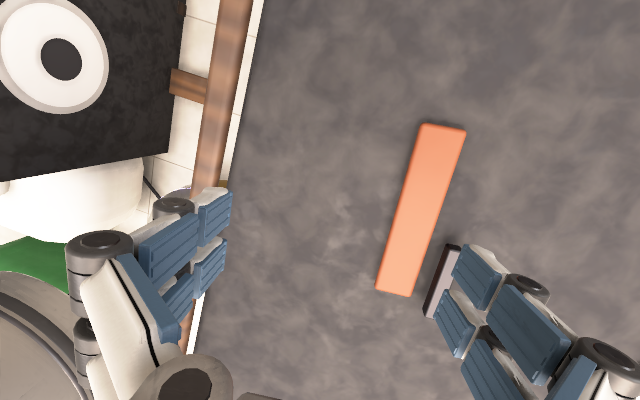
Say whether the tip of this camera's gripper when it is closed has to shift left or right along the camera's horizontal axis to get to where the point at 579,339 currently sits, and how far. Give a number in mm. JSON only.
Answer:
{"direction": "right", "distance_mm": 68}

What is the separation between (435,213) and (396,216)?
0.044 m

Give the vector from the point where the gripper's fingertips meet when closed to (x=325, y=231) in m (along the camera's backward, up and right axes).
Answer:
(-0.214, -0.012, -0.002)

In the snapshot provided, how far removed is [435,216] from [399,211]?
0.042m

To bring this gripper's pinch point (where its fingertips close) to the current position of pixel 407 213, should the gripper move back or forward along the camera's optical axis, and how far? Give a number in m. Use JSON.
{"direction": "forward", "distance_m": 0.177}

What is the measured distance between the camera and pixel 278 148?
0.337 meters

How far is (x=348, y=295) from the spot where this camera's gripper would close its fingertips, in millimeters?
261

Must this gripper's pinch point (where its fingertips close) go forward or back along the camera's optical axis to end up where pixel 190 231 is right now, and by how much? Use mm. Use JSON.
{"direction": "back", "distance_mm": 45}

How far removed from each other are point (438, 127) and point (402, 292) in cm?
21.1

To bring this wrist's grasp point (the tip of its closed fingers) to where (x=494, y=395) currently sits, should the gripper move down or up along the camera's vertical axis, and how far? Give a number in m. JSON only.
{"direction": "down", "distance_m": 0.041}

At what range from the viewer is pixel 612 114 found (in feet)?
0.895

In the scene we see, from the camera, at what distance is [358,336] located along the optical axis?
1.314ft

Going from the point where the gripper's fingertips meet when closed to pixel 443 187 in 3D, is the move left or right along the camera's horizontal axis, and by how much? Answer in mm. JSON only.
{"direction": "right", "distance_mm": 131}

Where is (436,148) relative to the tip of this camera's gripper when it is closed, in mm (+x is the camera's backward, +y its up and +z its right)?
(-151, 87, 118)

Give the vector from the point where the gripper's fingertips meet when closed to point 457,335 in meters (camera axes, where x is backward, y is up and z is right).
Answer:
(0.019, -0.033, 0.055)

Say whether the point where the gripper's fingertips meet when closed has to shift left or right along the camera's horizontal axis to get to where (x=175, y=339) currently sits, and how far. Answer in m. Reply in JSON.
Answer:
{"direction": "left", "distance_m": 0.040}

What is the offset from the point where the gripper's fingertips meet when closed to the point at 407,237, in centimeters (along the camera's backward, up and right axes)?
(-18.6, -1.6, 9.8)

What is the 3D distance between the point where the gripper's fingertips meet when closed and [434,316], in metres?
0.064

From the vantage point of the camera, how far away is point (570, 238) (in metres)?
0.314

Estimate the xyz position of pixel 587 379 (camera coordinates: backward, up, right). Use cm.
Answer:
(-6.7, -4.4, 6.6)
